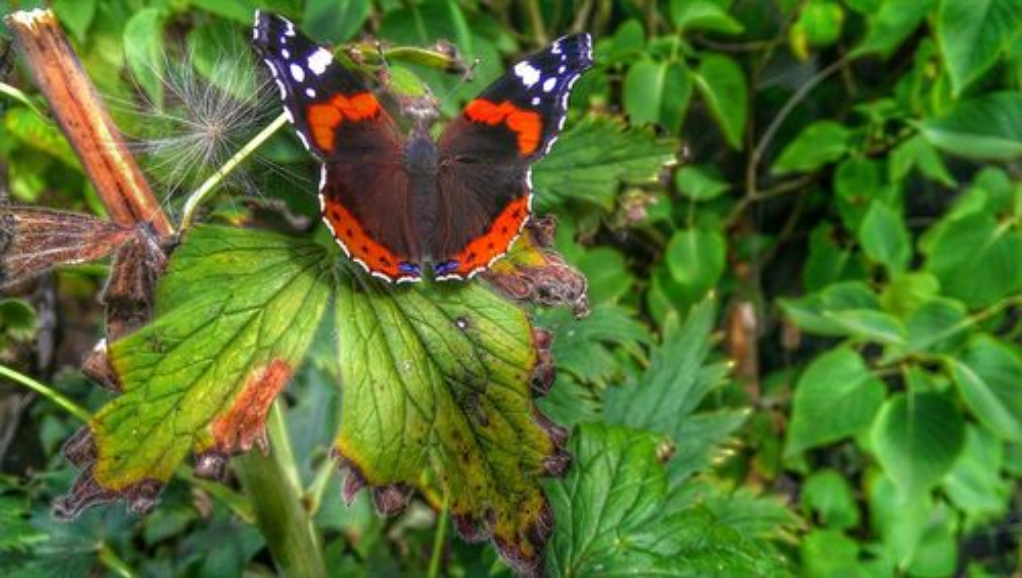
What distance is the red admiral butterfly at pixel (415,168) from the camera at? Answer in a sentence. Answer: I'd estimate 28.2cm.
